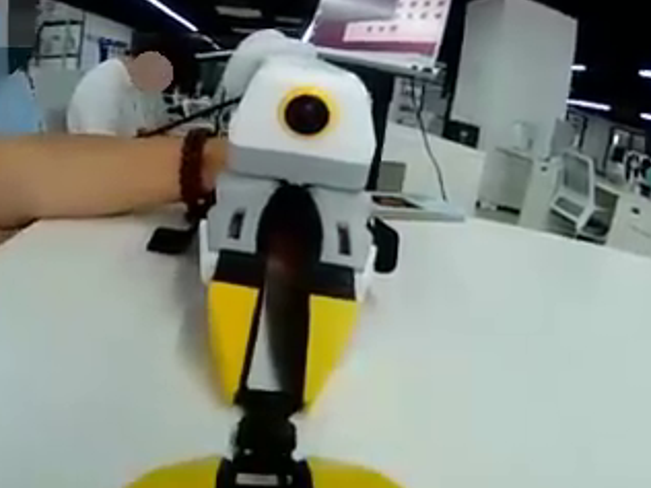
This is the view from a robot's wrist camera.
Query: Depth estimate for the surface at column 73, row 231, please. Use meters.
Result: around 0.292 m
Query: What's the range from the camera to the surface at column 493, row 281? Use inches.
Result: around 13.5 in
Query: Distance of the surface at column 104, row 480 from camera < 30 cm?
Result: yes
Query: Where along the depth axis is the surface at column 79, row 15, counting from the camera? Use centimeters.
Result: around 462.2 cm
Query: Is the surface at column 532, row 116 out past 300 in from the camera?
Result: no
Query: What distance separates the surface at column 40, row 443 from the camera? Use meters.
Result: around 0.112 m
